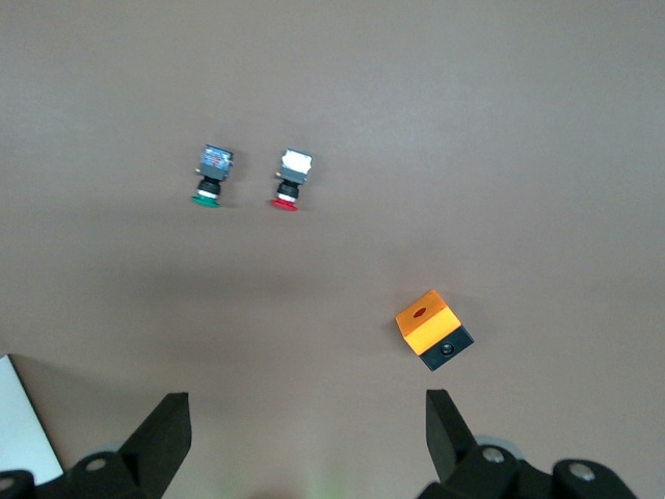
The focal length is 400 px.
1. Would you say the spot at (254, 256) or the spot at (331, 483) is farther from the camera?
the spot at (331, 483)
2. depth of the spot at (270, 151)
Roughly is fine.
548 mm
3. How far away does the spot at (543, 253) sit from the point where this was shot? Roughly is fine.
582 mm
4. Estimate the real-world distance between the spot at (254, 256) and the spot at (543, 253). Roughly is fine.
420 mm
